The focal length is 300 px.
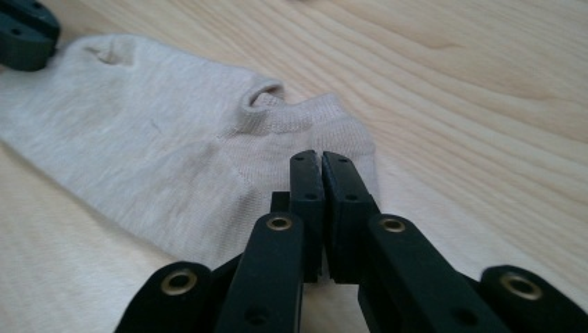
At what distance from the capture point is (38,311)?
0.095m

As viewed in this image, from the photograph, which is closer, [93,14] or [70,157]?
[70,157]

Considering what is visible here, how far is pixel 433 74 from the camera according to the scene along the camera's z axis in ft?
0.485

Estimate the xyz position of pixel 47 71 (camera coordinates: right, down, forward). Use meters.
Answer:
(-0.113, -0.044, 0.137)

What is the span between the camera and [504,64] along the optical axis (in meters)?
0.153

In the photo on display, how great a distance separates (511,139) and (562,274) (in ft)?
0.182

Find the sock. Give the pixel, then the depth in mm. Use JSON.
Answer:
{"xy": [172, 151], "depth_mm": 102}

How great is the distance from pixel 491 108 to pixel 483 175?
38mm

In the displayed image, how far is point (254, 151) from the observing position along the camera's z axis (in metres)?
0.103

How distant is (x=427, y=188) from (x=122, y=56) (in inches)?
5.64

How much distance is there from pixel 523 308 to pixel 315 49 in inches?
5.41

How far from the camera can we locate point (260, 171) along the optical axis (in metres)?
0.099

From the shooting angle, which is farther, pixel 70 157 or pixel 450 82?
pixel 450 82

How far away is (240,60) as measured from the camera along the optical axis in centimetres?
15.0

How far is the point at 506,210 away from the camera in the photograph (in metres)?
0.113

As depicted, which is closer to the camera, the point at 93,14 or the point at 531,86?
the point at 531,86

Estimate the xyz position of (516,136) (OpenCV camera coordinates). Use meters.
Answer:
(0.097, -0.013, 0.130)

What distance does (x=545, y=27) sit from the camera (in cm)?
16.8
